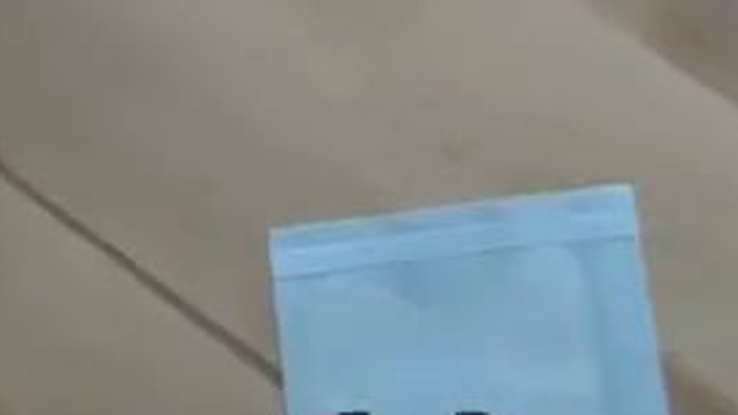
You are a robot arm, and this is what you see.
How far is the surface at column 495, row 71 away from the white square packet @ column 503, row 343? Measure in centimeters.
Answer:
It comes to 5 centimeters.
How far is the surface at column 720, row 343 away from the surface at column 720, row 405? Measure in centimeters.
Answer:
It comes to 1 centimeter.
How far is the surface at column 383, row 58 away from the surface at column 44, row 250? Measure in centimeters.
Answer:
It comes to 7 centimeters.
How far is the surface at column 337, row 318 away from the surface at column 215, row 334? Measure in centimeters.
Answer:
It comes to 2 centimeters.
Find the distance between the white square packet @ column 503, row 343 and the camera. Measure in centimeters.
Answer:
Roughly 15 centimeters from the viewpoint.
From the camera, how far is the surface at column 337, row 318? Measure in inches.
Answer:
I'd estimate 6 inches.
